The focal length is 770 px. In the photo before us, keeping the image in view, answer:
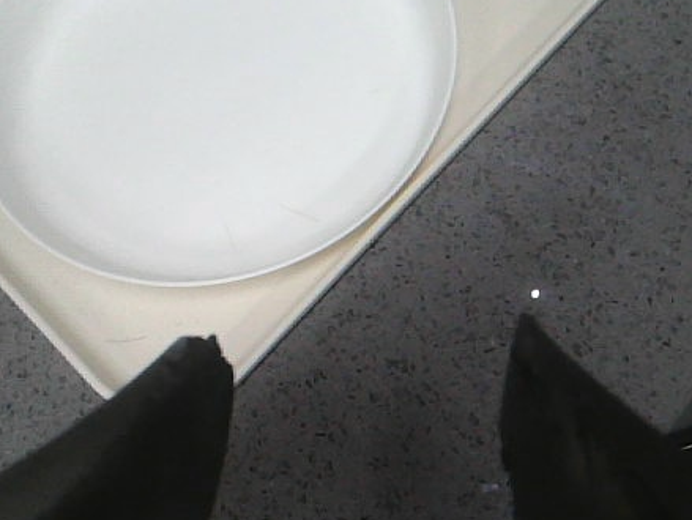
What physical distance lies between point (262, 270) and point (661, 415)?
136 mm

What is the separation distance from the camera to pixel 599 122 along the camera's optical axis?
282mm

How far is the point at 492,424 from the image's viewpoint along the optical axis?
24.9cm

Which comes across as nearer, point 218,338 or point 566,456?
point 566,456

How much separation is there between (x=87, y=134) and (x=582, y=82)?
0.191m

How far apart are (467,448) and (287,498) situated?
0.059 m

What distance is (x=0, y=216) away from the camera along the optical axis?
0.967 feet

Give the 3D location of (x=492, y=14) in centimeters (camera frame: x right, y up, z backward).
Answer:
(5.8, 9.7, -30.2)

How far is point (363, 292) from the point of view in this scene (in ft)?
0.886

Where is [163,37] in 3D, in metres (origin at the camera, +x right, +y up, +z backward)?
(-0.075, 0.091, -0.314)

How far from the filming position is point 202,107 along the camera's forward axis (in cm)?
30.0

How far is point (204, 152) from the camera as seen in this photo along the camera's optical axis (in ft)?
0.962

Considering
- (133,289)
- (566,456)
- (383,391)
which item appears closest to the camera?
(566,456)

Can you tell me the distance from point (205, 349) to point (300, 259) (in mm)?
150

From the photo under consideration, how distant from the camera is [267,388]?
0.263 meters

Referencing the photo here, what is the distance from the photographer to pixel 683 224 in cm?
26.5

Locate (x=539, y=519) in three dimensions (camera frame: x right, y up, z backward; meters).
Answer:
(0.026, -0.035, -0.106)

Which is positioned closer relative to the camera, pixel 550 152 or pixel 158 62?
pixel 550 152

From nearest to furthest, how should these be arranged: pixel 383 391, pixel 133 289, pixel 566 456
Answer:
pixel 566 456, pixel 383 391, pixel 133 289

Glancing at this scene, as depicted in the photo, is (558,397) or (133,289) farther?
(133,289)

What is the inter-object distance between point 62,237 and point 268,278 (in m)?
0.074

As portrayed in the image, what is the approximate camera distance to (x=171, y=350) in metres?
0.111

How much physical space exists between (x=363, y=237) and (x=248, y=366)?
5.9 centimetres
